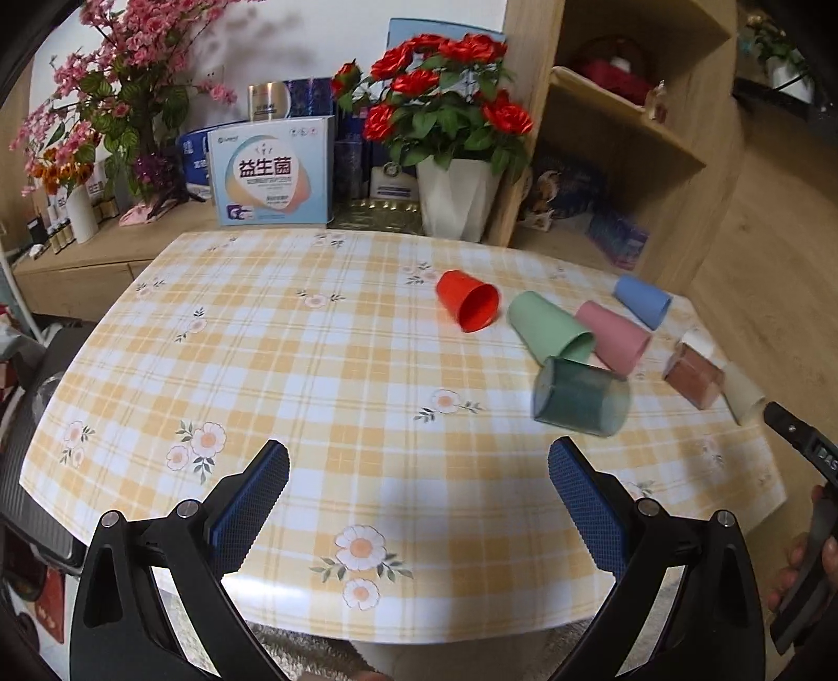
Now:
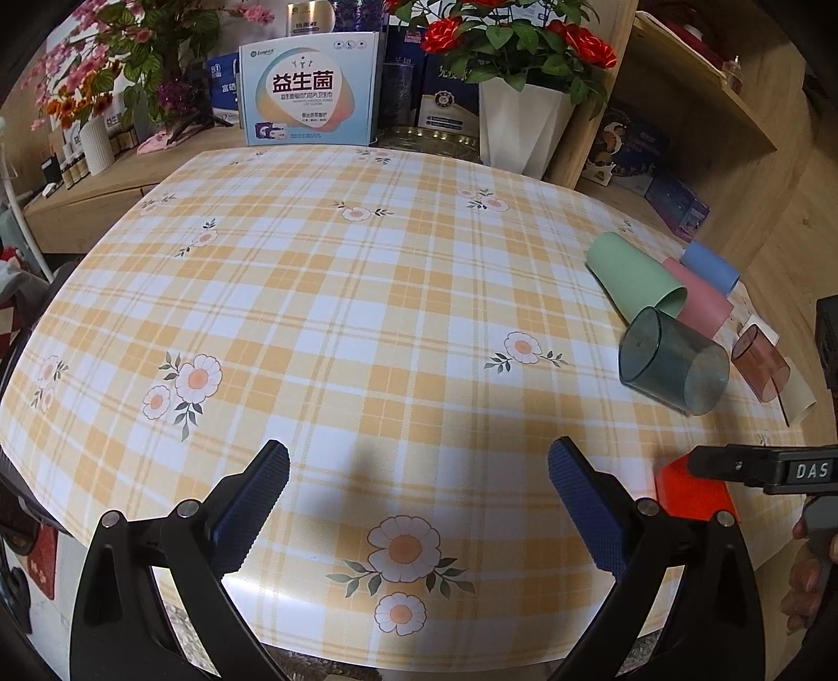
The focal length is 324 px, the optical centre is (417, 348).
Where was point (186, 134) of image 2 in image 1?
[164, 208]
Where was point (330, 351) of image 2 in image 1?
[301, 416]
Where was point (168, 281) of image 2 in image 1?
[172, 363]
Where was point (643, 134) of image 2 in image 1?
[579, 175]
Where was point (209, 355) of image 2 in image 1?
[215, 423]
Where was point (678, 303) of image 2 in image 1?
[587, 345]
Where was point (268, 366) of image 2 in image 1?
[258, 429]
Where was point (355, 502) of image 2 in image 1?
[325, 518]
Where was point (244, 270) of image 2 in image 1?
[233, 355]
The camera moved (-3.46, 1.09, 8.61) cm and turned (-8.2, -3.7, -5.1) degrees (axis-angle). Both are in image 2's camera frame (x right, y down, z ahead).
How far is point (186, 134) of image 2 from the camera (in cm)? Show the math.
Match in image 1: (164, 208)
Lens distortion: too large to triangulate
Depth: about 56.7 cm
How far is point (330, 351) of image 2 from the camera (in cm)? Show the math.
Match in image 1: (301, 416)
Lens distortion: small
Corrected for the turn = (301, 416) rotated by (8.2, 3.7, 5.1) degrees = (323, 359)
Shift in y = 359 - 351 = 8 px, too small to triangulate
Depth: about 21.5 cm
